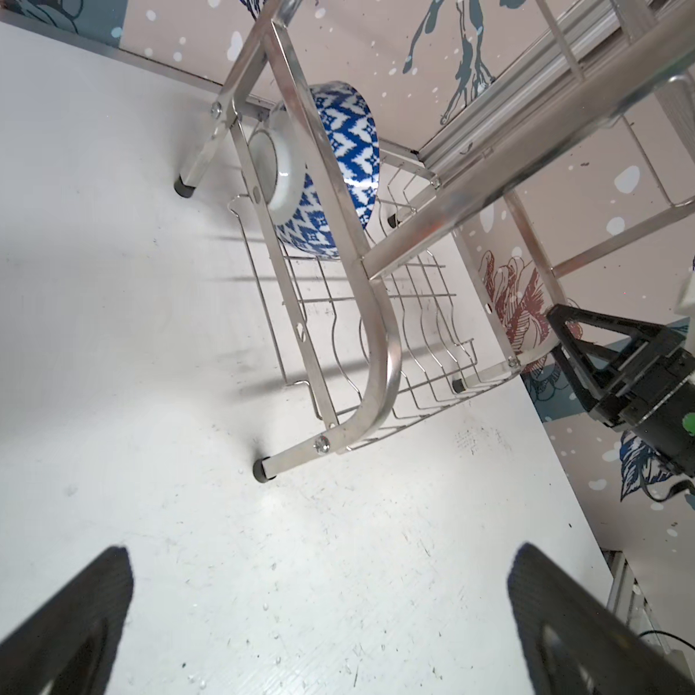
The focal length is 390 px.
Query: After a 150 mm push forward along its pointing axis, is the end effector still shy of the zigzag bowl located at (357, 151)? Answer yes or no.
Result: yes
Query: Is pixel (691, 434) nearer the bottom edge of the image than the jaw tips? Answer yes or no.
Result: No.
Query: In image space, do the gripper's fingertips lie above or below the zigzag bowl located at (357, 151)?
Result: The gripper's fingertips appear below the zigzag bowl located at (357, 151) in the picture.
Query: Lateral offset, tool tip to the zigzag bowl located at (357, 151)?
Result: That's 2.8 cm right.
